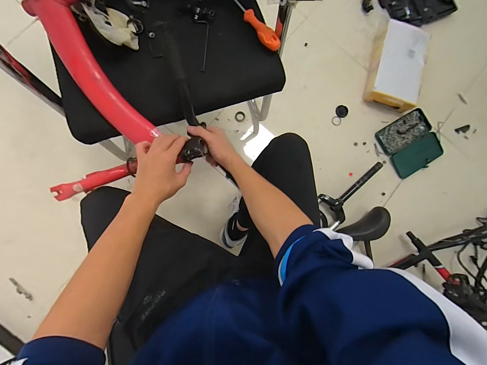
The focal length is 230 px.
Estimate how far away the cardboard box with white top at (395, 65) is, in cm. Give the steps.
Edges: (405, 22), (388, 106)
Real span ≈ 36.5 cm
Span in pixels = √((405 - 388)² + (106 - 22)²) = 86 px
Distance = focal length × real span / span in pixels = 230 × 36.5 / 86 = 97.6 cm
